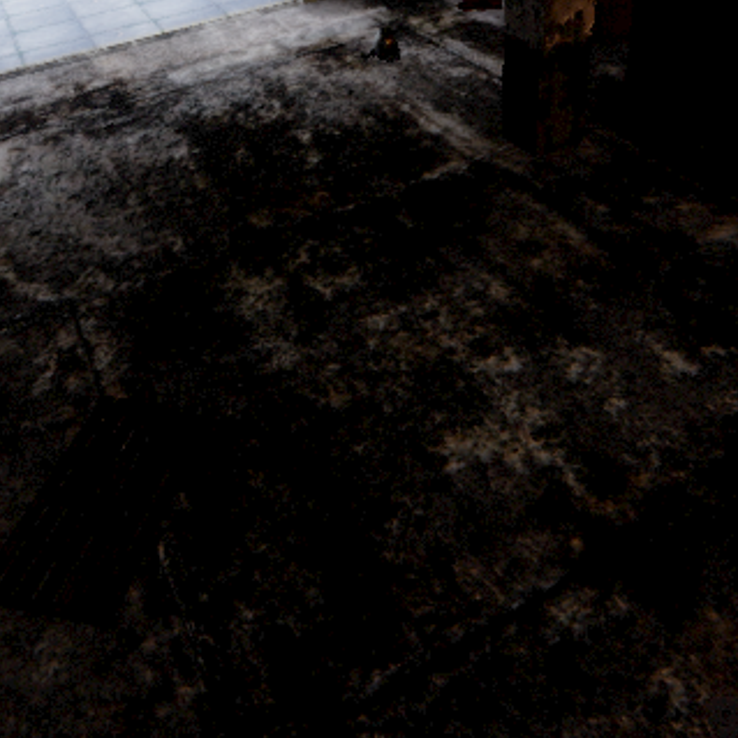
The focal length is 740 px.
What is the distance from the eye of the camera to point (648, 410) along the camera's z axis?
4520 millimetres

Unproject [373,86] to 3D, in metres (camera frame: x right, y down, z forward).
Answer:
(0.06, -3.27, 8.17)

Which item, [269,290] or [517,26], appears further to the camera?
[517,26]

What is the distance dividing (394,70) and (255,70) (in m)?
1.76

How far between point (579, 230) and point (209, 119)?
4374mm

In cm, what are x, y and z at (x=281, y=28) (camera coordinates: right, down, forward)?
(-122, -477, 981)

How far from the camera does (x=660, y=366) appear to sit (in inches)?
187

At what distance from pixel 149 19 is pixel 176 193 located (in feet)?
18.8

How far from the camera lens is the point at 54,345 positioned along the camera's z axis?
17.9 feet

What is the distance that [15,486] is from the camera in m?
4.56

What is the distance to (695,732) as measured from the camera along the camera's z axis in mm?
3313

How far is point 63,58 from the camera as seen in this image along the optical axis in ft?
31.8

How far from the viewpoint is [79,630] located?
12.8ft

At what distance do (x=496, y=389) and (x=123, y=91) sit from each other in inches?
258

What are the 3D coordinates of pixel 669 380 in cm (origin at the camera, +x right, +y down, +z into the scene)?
(188, 4, 467)

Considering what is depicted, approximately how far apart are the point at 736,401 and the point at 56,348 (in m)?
4.60

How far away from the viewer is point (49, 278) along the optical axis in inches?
239

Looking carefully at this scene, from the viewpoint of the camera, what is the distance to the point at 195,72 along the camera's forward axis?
352 inches

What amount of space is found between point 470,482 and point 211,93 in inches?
244
